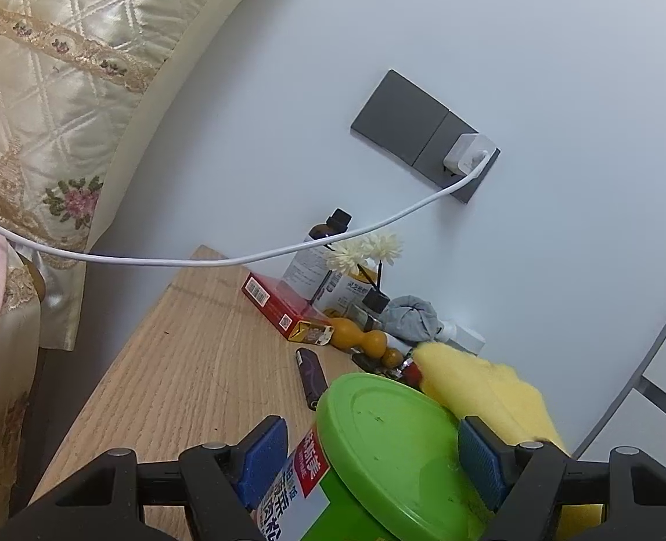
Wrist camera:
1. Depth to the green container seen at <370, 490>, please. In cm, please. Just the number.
10.1
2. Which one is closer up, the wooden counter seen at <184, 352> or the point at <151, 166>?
wooden counter seen at <184, 352>
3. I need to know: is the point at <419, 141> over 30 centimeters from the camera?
Yes
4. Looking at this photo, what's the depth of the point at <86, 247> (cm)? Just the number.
36.4
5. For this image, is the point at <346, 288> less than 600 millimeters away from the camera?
Yes
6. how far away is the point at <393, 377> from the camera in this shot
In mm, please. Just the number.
401
